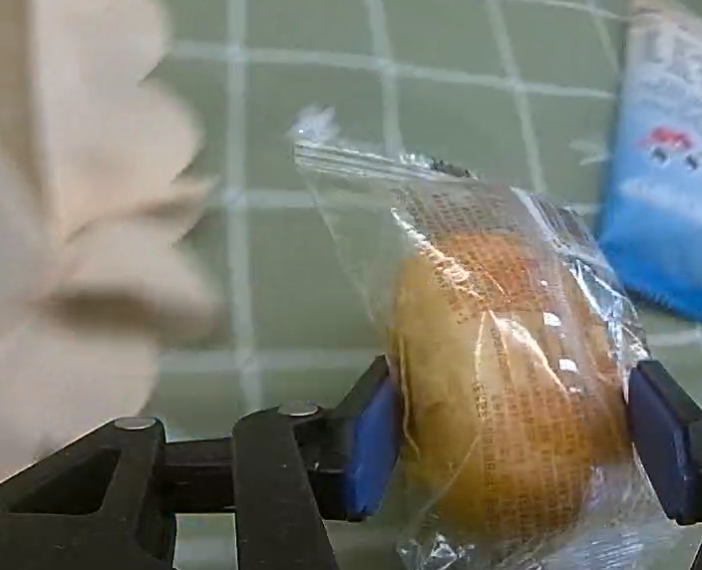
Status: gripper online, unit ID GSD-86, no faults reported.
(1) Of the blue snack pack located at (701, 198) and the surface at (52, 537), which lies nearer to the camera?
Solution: surface at (52, 537)
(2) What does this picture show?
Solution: A black gripper with blue pads is holding a bread roll in a clear wrapper above a green cloth with white grid lines, with a blue packet and a beige ruffled item nearby.
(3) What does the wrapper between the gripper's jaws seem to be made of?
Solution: It seems to be made of clear plastic.
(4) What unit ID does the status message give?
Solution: The unit ID is GSD-86.
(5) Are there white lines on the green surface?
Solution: Yes, white lines form a grid across the green surface.
